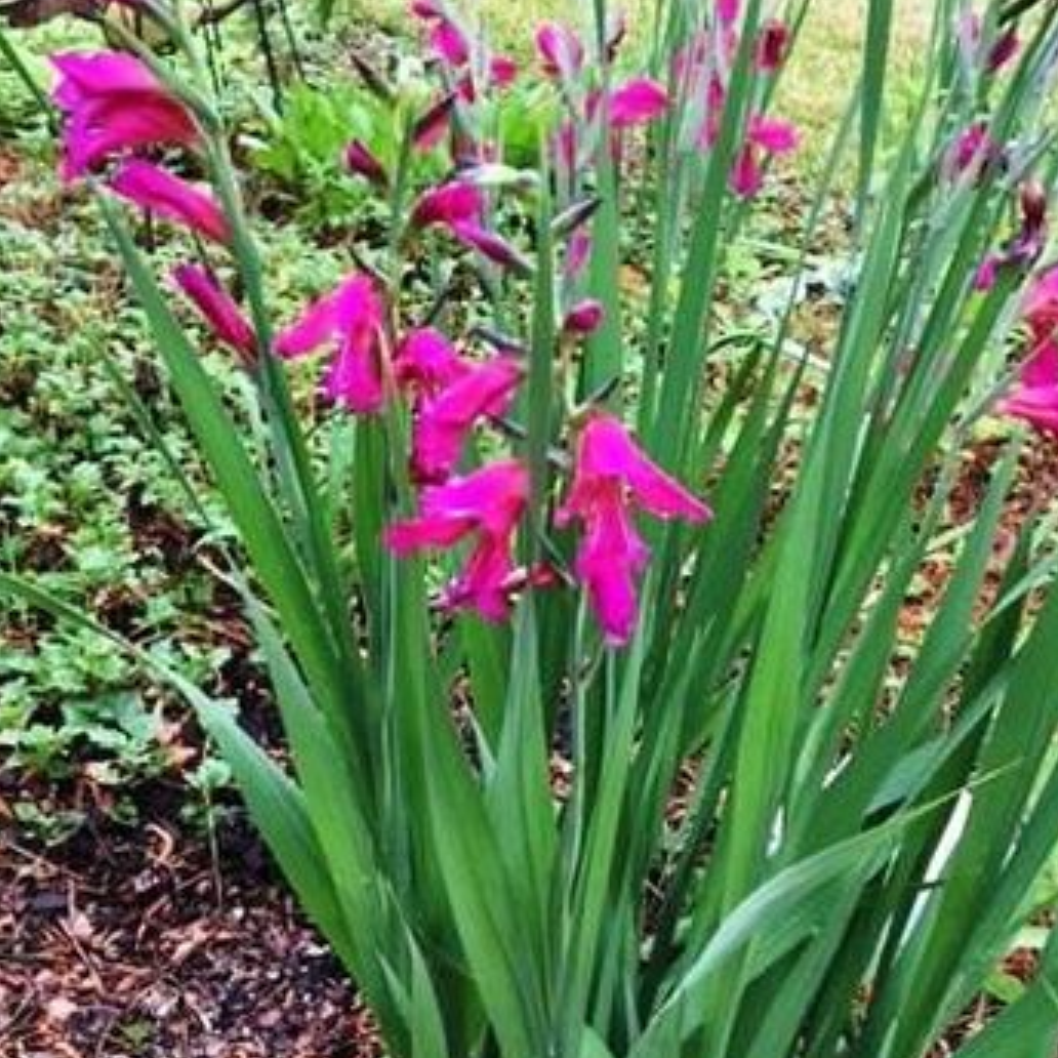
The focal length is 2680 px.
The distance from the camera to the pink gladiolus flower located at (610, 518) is 24 inches.
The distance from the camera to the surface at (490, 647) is 25 inches.
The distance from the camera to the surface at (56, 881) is 27 inches.
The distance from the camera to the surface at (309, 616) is 25 inches.
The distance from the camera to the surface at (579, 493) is 24 inches.
